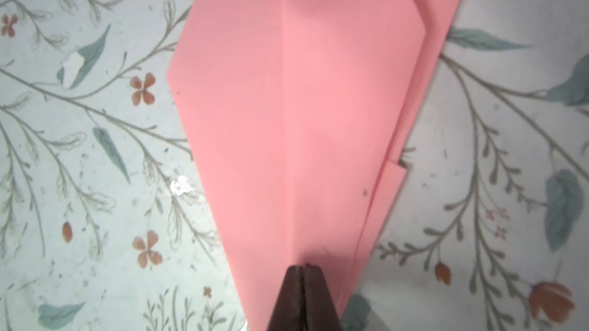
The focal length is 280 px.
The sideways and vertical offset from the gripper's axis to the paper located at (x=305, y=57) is 2 mm to the right and 63 mm up.
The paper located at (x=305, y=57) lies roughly 74 mm from the fingertips.
